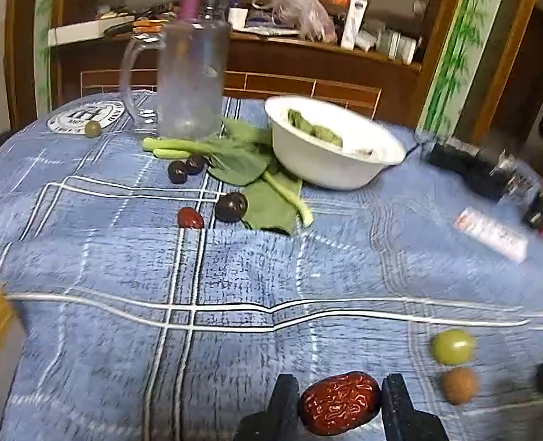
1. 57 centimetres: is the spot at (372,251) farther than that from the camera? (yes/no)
No
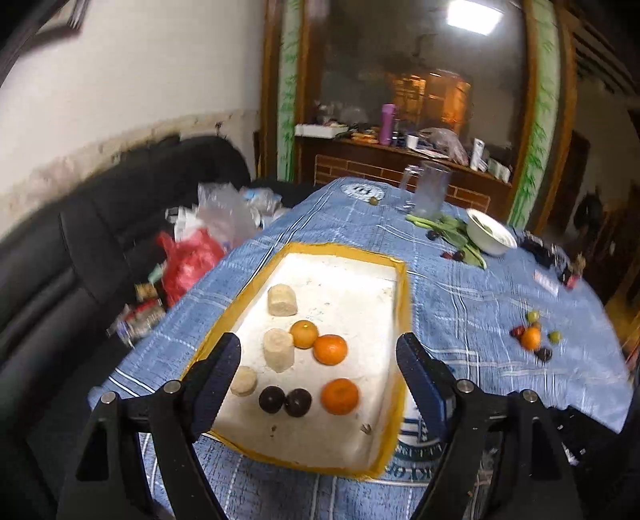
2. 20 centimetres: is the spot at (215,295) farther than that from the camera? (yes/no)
Yes
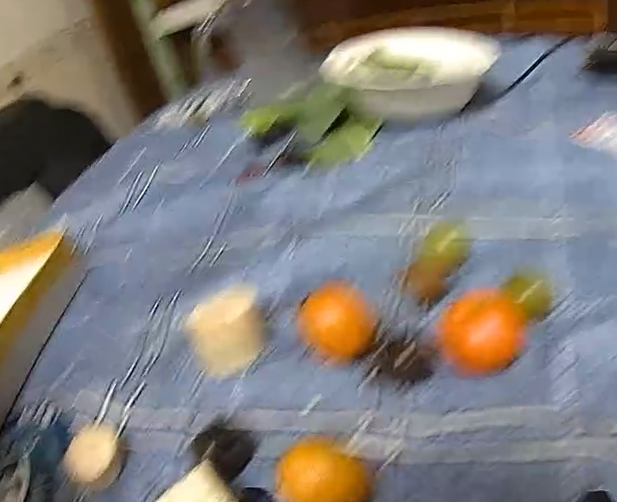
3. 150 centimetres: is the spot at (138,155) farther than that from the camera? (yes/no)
No
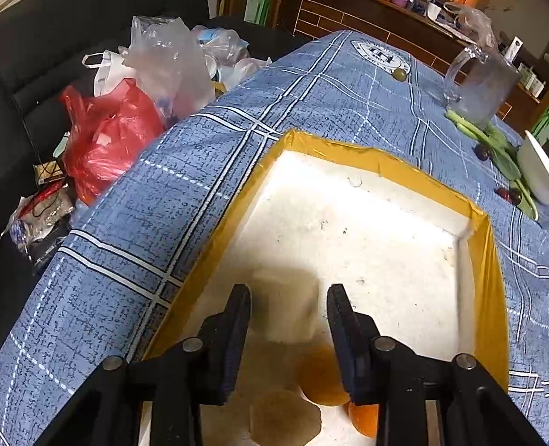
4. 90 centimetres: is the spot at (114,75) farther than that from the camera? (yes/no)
No
